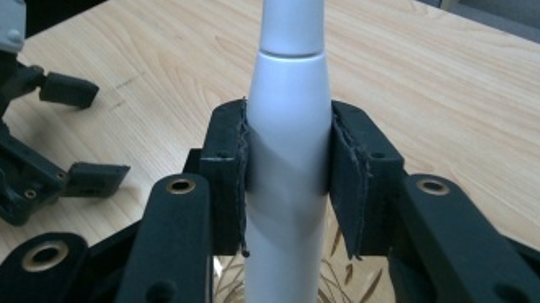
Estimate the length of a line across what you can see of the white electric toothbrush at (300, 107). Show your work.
Physical size: about 2.1 cm
Edges: (248, 107), (330, 107)
Size in the image = 330 - 248 = 82 px
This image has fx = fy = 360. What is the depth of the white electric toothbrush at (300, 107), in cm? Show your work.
Distance from the camera = focal length * physical size / size in the image = 360 * 2.1 / 82 = 9.2 cm
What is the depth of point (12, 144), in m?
0.197
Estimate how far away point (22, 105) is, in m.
0.306
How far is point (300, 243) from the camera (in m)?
0.099
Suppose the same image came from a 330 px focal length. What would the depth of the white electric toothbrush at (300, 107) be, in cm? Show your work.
Distance from the camera = focal length * physical size / size in the image = 330 * 2.1 / 82 = 8.5 cm
